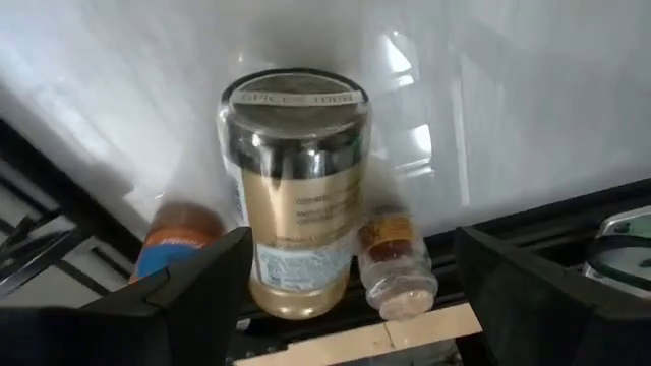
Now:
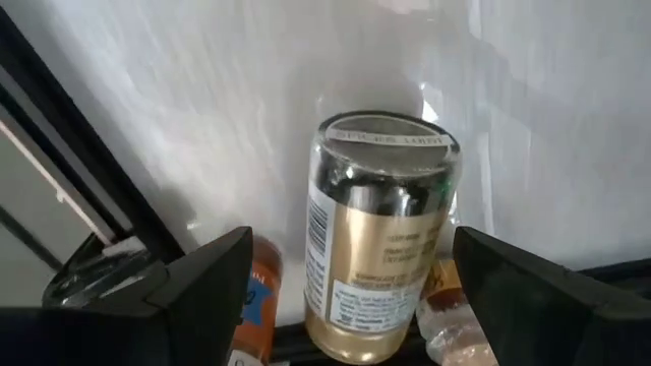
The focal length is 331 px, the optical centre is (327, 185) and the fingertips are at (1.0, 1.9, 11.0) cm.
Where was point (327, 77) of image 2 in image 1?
[238, 34]
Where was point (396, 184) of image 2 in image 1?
[305, 146]
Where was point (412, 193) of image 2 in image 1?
[323, 153]
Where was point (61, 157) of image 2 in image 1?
out of view
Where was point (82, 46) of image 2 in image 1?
out of view
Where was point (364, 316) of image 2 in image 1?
[291, 276]
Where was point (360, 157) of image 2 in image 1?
[265, 122]
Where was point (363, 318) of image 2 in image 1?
[291, 278]
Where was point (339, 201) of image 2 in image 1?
[248, 170]
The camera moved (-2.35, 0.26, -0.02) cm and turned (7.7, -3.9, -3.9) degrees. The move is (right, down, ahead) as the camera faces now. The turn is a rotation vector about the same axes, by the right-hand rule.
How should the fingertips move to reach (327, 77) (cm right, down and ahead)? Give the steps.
Match in image 1: (238, 34)
Lens distortion: small
Corrected for the turn = (238, 34) rotated by (-7.7, 3.9, 3.9) degrees = (274, 82)
Shift in x = 274 - 327 = -53 px
Pixels from centre = 274 - 327 = -53 px
Depth = (focal length × move right - pixels from centre × move ahead) / shift = (331 × (-2.35) - (-53) × (-0.02)) / (-53) = (-777.85 - 1.06) / (-53) = -778.91 / (-53) = 14.7 cm
Right of the camera = (x - centre x) × depth / focal length = (327 - 327) × 14.7 / 331 = 0.0 cm
Down from the camera = (y - centre y) × depth / focal length = (77 - 185) × 14.7 / 331 = -4.8 cm
From the fingertips = (right, down, depth) - fingertips = (0.0, -4.8, 14.7) - (1.0, 1.9, 11.0) = (-1.0, -6.7, 3.7) cm
Between the fingers? no
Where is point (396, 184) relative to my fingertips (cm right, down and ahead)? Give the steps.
Match in image 1: (305, 146)
Lens distortion: small
Corrected for the turn = (305, 146) rotated by (-7.7, 3.9, 3.9) degrees = (329, 190)
Shift in x = 329 - 396 = -67 px
Pixels from centre = 329 - 327 = 2 px
Depth = (focal length × move right - pixels from centre × move ahead) / shift = (331 × (-2.35) - 2 × (-0.02)) / (-67) = (-777.85 - (-0.04)) / (-67) = -777.81 / (-67) = 11.6 cm
Right of the camera = (x - centre x) × depth / focal length = (396 - 327) × 11.6 / 331 = 2.4 cm
Down from the camera = (y - centre y) × depth / focal length = (184 - 185) × 11.6 / 331 = 0.0 cm
From the fingertips = (right, down, depth) - fingertips = (2.4, 0.0, 11.6) - (1.0, 1.9, 11.0) = (1.4, -1.9, 0.6) cm
Between the fingers? maybe
